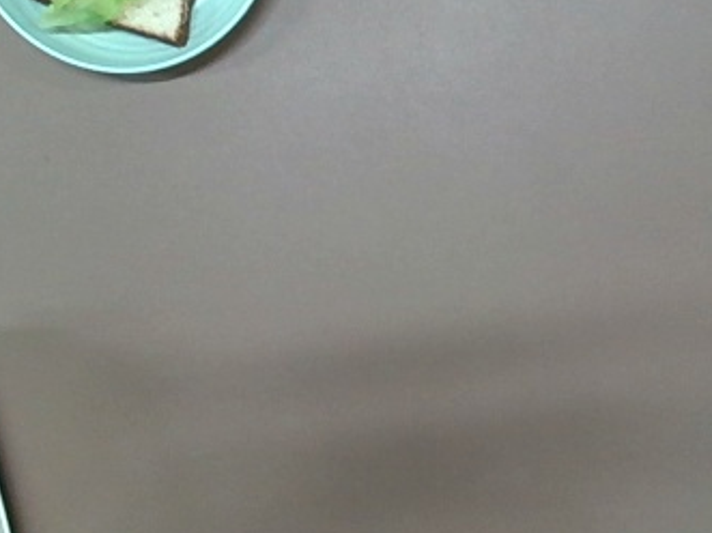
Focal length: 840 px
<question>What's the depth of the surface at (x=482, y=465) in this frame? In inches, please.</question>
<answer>~22.8 inches</answer>
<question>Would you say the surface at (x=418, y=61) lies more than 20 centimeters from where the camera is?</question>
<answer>yep</answer>
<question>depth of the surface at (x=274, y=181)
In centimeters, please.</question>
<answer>~56.9 centimeters</answer>
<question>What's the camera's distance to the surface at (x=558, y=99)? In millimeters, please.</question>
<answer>~542 millimeters</answer>
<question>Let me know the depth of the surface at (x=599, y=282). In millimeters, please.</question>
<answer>~554 millimeters</answer>
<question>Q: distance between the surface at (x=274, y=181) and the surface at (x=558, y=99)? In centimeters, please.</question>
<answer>~19.7 centimeters</answer>
